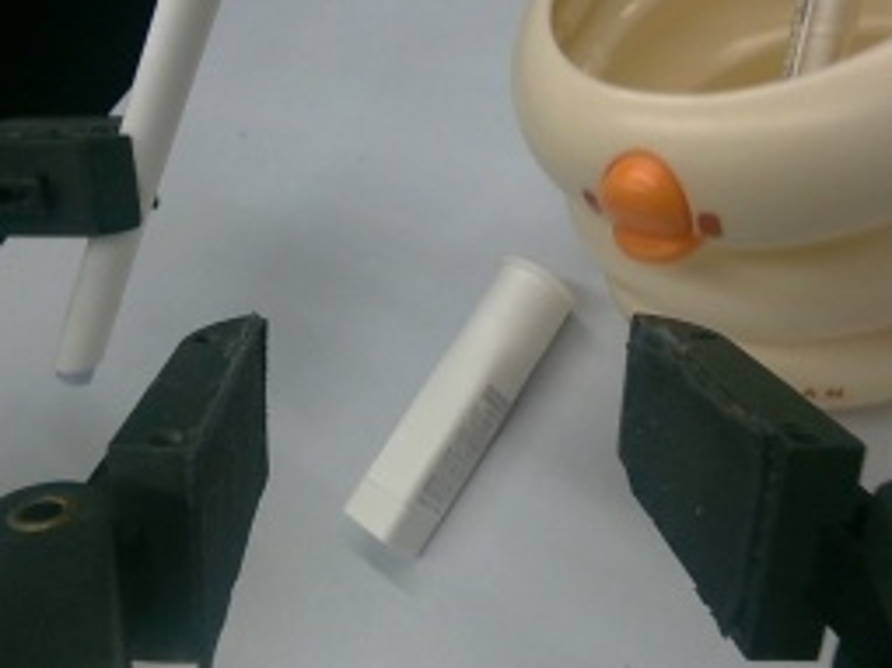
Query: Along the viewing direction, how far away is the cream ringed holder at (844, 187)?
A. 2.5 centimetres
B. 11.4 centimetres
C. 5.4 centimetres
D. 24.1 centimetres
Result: B.
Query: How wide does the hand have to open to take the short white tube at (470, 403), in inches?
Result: 1.0 inches
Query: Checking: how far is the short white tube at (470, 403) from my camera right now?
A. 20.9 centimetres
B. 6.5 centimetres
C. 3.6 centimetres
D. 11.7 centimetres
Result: A.
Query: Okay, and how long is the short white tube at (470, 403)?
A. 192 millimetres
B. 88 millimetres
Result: B.
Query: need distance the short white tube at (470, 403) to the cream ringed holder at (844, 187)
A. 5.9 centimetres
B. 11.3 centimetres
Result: B.
